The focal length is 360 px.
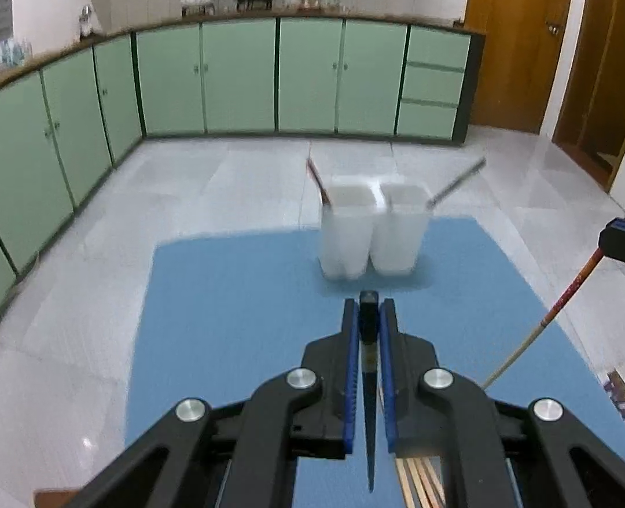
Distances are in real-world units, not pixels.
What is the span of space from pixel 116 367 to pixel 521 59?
3.136m

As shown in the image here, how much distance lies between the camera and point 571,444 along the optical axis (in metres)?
0.049

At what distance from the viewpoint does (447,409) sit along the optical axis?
68mm

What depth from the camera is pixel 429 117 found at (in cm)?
199.7

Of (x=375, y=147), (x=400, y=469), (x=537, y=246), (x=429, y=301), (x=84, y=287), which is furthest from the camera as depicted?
(x=375, y=147)

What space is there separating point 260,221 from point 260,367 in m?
1.127

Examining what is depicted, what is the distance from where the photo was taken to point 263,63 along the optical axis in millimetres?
1837

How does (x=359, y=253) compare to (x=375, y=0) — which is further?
(x=375, y=0)

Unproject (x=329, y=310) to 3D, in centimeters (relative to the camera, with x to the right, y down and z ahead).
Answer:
(2.1, 7.4, 46.5)

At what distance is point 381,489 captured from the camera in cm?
28.7

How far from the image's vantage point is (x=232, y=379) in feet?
1.270

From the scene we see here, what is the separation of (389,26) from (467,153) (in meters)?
0.952

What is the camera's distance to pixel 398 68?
1.810 metres

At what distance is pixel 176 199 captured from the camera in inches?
63.57

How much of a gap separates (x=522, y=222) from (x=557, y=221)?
0.240m

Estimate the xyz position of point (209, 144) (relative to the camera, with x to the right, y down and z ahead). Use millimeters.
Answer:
(-657, -664, 2085)

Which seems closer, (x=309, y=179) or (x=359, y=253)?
(x=359, y=253)

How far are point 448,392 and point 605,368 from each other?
1276 millimetres

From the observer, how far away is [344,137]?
2.135 m

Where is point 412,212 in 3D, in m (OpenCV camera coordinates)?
(0.127, -0.053, 0.441)

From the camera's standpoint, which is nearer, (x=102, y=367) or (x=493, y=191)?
(x=102, y=367)

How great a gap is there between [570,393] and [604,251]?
31.0cm

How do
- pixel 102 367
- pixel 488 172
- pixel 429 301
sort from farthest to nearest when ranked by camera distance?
pixel 488 172, pixel 102 367, pixel 429 301
